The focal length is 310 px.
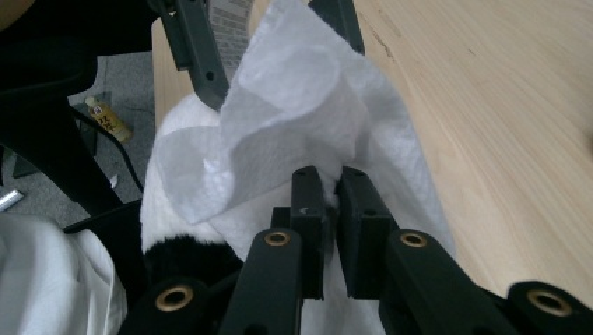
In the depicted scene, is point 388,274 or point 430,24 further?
point 430,24

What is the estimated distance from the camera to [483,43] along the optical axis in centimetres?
32.9

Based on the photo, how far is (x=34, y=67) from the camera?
0.323 meters

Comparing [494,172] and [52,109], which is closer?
[494,172]

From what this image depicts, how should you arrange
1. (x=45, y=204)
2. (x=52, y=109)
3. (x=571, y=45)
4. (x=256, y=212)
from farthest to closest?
(x=45, y=204) → (x=52, y=109) → (x=571, y=45) → (x=256, y=212)

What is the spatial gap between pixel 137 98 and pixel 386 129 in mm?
1425

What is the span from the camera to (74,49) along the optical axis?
13.43 inches

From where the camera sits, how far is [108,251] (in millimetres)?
336

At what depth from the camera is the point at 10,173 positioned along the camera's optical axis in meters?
1.156

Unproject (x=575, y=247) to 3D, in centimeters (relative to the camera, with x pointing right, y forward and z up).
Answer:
(19.7, 21.3, -5.7)

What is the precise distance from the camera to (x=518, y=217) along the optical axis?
228 millimetres

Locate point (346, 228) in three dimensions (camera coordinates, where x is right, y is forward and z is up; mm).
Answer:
(14, 84, -17)

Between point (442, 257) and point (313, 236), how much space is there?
2.9 centimetres

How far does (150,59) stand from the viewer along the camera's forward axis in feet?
4.729

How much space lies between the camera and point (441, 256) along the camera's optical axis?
0.062 meters

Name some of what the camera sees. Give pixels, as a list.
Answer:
- wipe (294,105)

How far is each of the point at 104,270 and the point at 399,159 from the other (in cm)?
33.0
